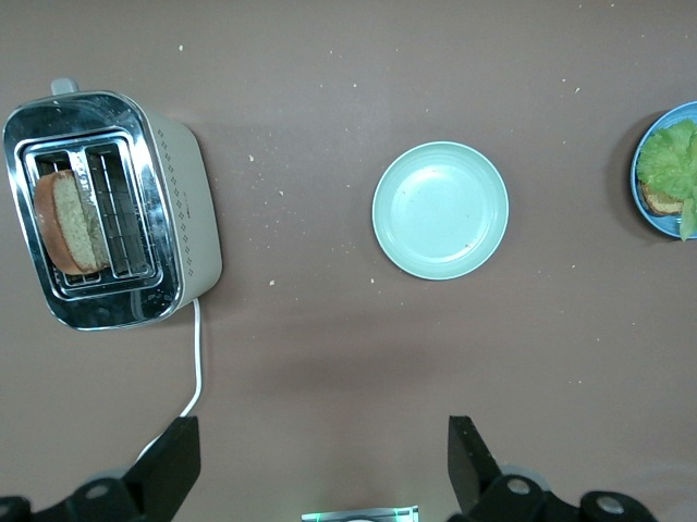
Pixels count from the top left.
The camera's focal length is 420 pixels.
1. Given the blue plate at pixel (441,198) and the toaster, return the one farther from the camera.
The blue plate.
2. Longest side of the slice at pixel (69,223) — how long?
10.0 cm.
3. width of the blue plate at pixel (441,198)?
19.6 cm.
